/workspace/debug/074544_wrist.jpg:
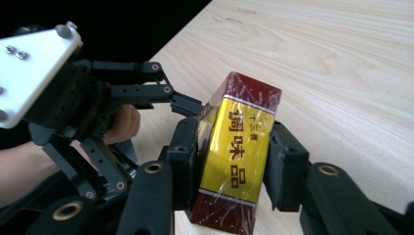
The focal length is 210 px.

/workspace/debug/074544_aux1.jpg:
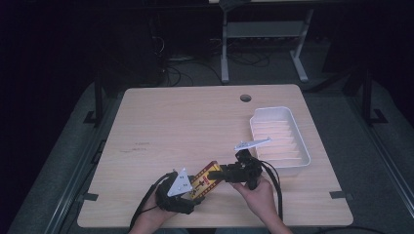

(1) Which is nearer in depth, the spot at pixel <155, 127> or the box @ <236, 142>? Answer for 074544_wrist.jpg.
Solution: box @ <236, 142>
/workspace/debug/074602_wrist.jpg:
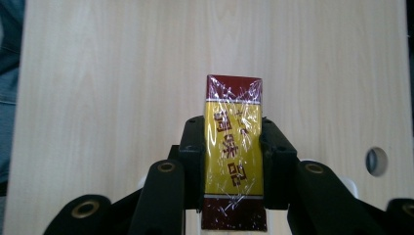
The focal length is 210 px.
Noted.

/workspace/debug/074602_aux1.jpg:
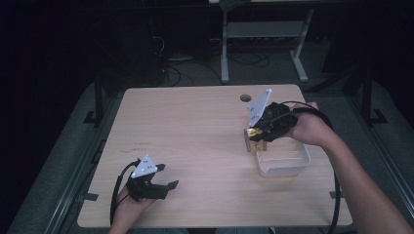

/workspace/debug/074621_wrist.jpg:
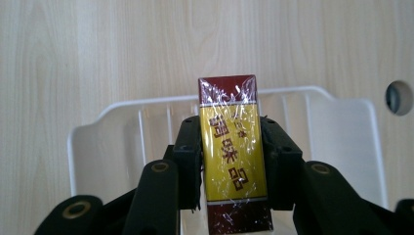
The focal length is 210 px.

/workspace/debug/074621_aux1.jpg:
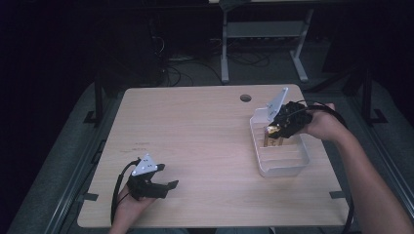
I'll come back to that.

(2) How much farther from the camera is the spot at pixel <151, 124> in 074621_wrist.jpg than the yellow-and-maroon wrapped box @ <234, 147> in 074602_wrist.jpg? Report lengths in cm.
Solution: 14.8
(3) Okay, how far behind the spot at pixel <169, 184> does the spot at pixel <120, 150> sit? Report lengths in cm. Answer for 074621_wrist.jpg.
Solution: 16.3
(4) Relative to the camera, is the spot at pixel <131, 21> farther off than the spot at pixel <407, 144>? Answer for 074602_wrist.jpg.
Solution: No.
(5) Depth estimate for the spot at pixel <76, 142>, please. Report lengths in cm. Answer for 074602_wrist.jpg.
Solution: 24.8
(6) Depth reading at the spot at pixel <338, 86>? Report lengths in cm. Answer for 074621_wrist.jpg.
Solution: 27.6
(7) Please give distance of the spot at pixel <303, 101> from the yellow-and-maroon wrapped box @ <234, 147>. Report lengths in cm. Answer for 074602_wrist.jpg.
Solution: 28.4
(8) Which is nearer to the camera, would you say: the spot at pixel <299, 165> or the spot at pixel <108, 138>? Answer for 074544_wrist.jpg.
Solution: spot at pixel <299, 165>
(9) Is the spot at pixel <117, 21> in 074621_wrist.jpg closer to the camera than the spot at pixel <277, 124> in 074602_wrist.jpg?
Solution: Yes.
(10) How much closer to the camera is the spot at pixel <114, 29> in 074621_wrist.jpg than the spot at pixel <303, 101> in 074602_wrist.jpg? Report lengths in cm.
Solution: 9.9
